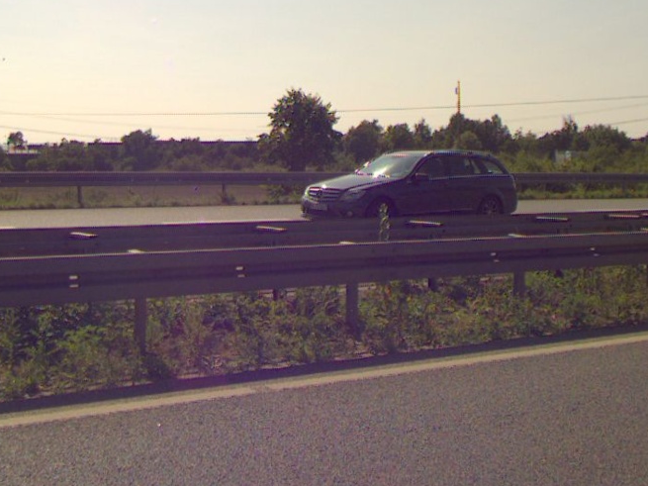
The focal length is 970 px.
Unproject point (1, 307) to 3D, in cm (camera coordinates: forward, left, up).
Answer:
(686, 233, -45)

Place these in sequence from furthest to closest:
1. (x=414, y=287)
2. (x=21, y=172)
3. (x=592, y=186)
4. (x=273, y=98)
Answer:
(x=592, y=186) → (x=273, y=98) → (x=21, y=172) → (x=414, y=287)

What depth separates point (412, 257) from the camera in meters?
8.27

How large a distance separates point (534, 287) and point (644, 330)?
5.92 feet

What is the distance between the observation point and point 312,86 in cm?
3123

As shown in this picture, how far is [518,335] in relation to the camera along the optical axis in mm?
8014

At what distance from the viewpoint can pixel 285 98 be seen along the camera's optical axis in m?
30.4

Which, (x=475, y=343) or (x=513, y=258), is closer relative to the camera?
(x=475, y=343)

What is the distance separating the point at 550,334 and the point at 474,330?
1.86 ft

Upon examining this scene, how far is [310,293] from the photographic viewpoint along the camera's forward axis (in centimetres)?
888

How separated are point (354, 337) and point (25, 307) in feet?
8.52

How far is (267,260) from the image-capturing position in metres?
7.45

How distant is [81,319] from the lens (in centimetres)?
672

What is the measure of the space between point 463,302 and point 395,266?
1597mm

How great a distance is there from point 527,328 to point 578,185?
25332 mm

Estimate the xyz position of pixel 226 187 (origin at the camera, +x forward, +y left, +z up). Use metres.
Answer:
(24.60, 2.50, 1.36)

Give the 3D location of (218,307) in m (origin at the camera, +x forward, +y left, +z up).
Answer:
(8.15, 0.89, -0.51)

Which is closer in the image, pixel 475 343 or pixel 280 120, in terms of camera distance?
pixel 475 343

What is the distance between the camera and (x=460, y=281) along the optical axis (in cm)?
1022

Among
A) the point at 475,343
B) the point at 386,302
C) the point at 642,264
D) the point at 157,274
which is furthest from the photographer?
the point at 642,264

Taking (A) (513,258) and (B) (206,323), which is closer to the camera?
(B) (206,323)

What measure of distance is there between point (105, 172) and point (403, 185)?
7828 millimetres

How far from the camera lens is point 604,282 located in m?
10.0
